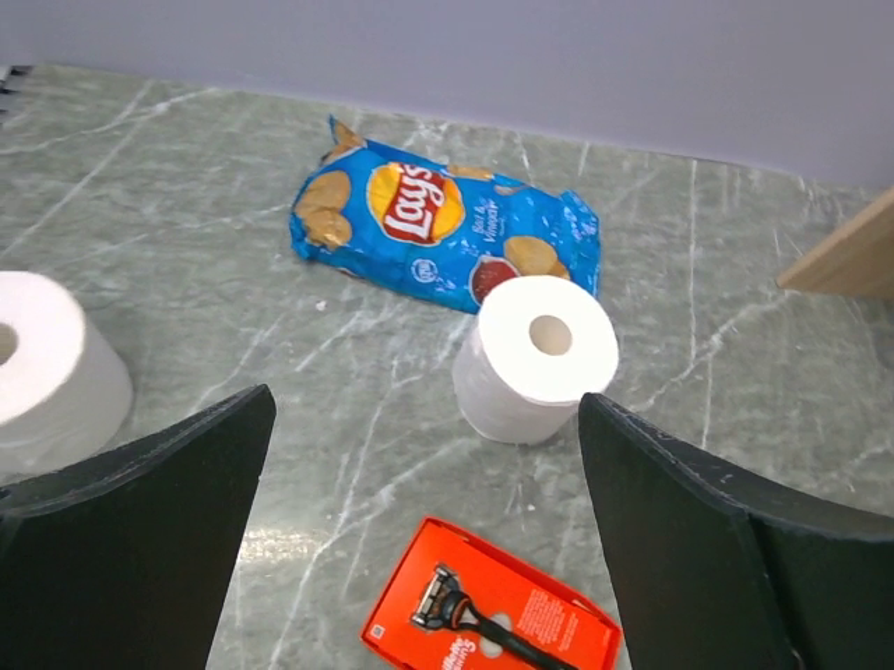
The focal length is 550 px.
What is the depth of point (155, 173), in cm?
53.8
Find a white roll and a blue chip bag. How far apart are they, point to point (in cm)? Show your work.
White roll: at (538, 349), depth ≈ 43.4 cm
Blue chip bag: at (426, 229), depth ≈ 51.9 cm
Gap in the image plane ≈ 14.4 cm
Depth gap = 51.9 - 43.4 = 8.5 cm
Straight-line distance = √(gap in the image plane² + depth gap²) = √(14.4² + 8.5²) = 16.7 cm
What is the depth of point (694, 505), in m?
0.081
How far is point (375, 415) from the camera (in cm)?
46.6
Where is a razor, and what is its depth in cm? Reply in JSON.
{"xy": [444, 607], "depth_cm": 39.3}
